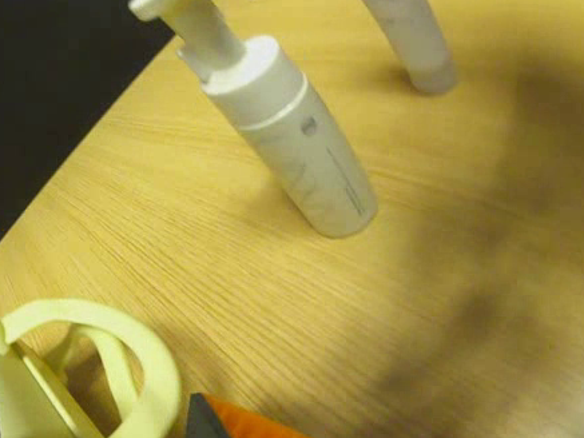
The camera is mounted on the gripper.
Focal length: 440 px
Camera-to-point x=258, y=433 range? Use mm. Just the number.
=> 115
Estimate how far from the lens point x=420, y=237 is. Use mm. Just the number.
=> 256
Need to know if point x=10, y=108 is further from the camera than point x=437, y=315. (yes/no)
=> Yes.
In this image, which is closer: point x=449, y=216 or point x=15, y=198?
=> point x=449, y=216
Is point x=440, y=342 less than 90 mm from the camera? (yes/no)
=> No.
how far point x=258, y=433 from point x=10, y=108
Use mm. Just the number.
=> 550
